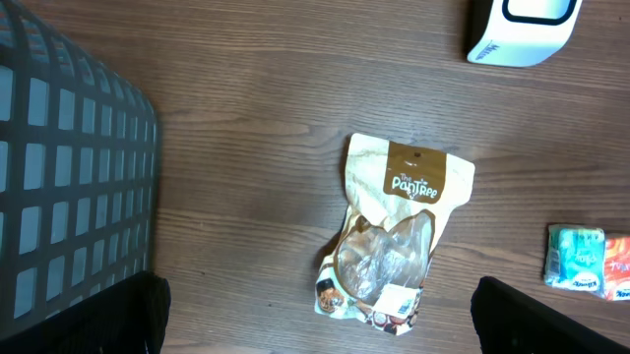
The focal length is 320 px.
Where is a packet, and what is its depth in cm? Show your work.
Pixel: (408, 181)
Opposite edges: (372, 325), (415, 148)
Apparent size = √((415 − 372)² + (325 − 148)²) = 182 px
Physical size ≈ 21.2 cm
Distance from the camera = focal length × physical size / apparent size = 320 × 21.2 / 182 = 37.3 cm
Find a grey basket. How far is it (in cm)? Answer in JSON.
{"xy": [80, 144], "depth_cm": 22.4}
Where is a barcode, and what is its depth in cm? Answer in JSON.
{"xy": [404, 309], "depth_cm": 37.2}
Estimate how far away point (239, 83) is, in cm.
39.1
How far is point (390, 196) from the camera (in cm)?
35.5
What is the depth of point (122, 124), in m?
0.282
